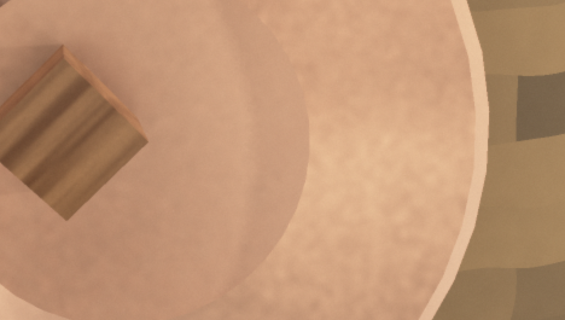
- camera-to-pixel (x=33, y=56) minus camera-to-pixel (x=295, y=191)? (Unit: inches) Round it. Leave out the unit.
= -1
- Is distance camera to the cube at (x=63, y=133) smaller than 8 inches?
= yes
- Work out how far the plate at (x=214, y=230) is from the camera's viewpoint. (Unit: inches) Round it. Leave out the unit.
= 7
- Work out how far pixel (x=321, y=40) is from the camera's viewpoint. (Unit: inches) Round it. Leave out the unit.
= 6
